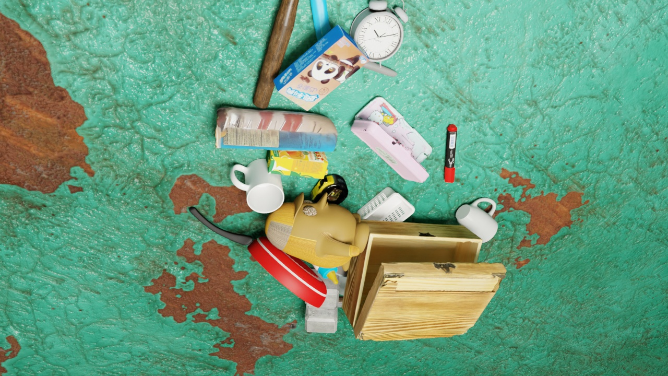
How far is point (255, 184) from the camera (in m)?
0.93
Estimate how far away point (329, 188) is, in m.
1.03
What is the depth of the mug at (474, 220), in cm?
117.8
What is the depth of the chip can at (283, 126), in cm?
91.9
